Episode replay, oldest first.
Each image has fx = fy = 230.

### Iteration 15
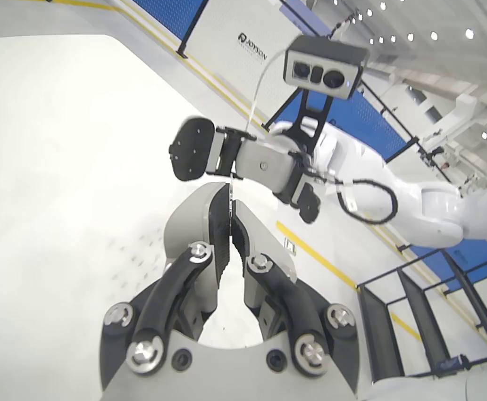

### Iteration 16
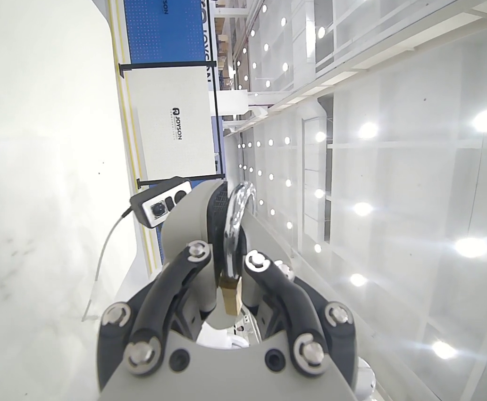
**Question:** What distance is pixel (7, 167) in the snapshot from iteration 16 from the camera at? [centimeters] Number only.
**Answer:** 19.5

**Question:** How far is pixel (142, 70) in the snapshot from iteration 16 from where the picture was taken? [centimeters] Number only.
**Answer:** 260.4

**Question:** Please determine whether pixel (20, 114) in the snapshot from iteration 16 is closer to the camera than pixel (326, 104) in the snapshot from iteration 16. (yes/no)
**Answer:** Yes

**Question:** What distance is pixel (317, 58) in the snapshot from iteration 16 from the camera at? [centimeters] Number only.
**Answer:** 762.5

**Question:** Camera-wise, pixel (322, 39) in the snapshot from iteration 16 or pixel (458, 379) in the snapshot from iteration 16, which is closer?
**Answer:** pixel (458, 379) in the snapshot from iteration 16

